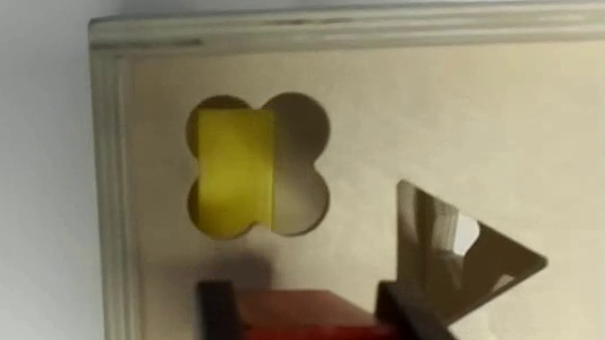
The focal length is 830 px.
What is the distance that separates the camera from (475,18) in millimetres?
226

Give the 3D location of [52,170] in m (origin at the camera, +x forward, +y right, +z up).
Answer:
(0.338, -0.104, 0.000)

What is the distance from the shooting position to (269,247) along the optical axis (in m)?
0.222

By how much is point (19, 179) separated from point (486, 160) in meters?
0.195

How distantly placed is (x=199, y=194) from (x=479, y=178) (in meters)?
0.074

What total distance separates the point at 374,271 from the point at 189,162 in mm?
58

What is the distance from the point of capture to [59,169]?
33.9 centimetres

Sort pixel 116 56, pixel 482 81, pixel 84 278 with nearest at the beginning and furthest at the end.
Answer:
pixel 116 56
pixel 482 81
pixel 84 278

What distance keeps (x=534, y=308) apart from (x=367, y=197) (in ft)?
0.187

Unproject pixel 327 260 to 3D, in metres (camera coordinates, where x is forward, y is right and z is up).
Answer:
(0.226, 0.006, -0.024)

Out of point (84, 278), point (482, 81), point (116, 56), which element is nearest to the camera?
point (116, 56)

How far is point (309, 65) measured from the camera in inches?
8.59

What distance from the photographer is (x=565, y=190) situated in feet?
0.783

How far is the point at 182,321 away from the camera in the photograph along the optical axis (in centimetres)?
21.4

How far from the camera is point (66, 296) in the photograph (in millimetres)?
342

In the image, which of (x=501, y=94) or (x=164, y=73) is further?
(x=501, y=94)

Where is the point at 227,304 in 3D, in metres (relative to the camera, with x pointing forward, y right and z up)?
(0.152, -0.014, -0.025)

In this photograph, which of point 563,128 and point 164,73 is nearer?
point 164,73

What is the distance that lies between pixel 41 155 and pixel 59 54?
0.042 metres

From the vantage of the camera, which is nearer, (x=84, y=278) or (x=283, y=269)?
(x=283, y=269)

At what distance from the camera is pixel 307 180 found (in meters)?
0.224

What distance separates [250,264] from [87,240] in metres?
0.145

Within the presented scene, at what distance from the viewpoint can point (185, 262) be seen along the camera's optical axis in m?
0.215
